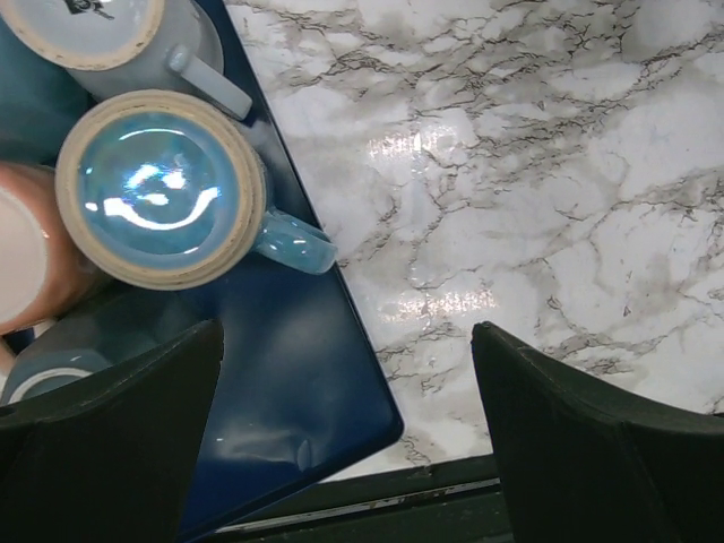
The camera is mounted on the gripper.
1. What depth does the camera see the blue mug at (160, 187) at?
Approx. 7.2 in
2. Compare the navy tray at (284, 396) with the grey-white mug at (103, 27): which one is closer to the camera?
The grey-white mug
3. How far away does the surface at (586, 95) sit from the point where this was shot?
Approx. 12.9 in
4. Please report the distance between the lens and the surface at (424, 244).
Approx. 12.8 in
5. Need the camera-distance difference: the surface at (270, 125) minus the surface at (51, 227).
Approx. 3.4 in
